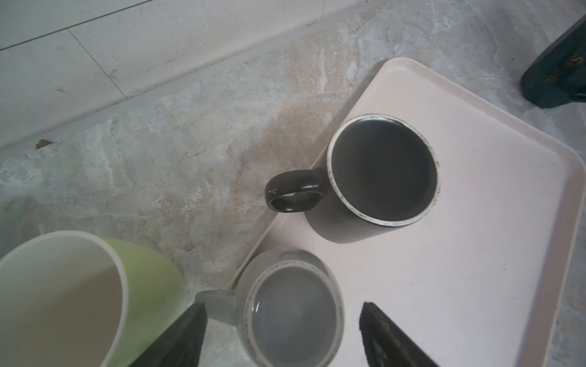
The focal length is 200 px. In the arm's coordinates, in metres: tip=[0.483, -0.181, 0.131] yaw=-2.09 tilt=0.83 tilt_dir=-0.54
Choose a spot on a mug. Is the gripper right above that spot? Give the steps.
Mug: at (369, 190)
Spot straight below the gripper: (280, 310)
Gap right in the picture ≈ 0.060 m
Gap up in the picture ≈ 0.065 m
Picture right, in the arm's axes = (cos(yaw), sin(yaw)) = (cos(-2.09), sin(-2.09)) = (-0.496, -0.868)
Picture up, in the arm's axes = (-sin(yaw), cos(yaw)) = (0.868, -0.496)
Move = gap right · picture right + gap up · picture up = 0.060 · (-0.496, -0.868) + 0.065 · (0.868, -0.496) = (0.027, -0.084) m
New position = tip + move = (0.483, -0.181) + (0.027, -0.084) = (0.510, -0.265) m
Distance to move = √(0.027² + (-0.084)²) = 0.088 m
Lined up (within 0.02 m)? 0.088 ≥ 0.02, so no
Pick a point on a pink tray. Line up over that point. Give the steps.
Pink tray: at (464, 276)
Spot straight below the gripper: (280, 310)
Gap right in the picture ≈ 0.198 m
Gap up in the picture ≈ 0.016 m
Picture right, in the arm's axes = (cos(yaw), sin(yaw)) = (cos(-2.09), sin(-2.09)) = (-0.496, -0.868)
Picture up, in the arm's axes = (-sin(yaw), cos(yaw)) = (0.868, -0.496)
Move = gap right · picture right + gap up · picture up = 0.198 · (-0.496, -0.868) + 0.016 · (0.868, -0.496) = (-0.084, -0.180) m
New position = tip + move = (0.483, -0.181) + (-0.084, -0.180) = (0.399, -0.361) m
Distance to move = √((-0.084)² + (-0.180)²) = 0.199 m
Lined up before the move (within 0.02 m)? 0.199 ≥ 0.02, so no
